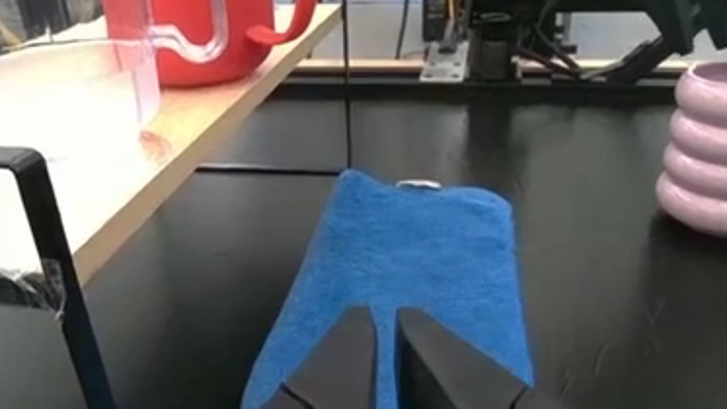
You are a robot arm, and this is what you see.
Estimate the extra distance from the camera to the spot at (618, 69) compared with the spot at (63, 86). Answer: ~53.6 centimeters
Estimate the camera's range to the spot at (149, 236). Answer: ~48.6 centimeters
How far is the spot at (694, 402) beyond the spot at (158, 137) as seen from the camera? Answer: ~5.4 centimeters
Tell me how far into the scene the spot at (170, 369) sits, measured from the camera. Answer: ~34.6 centimeters
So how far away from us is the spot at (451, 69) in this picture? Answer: ~80.0 centimeters
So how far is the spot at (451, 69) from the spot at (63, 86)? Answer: ~65.2 centimeters
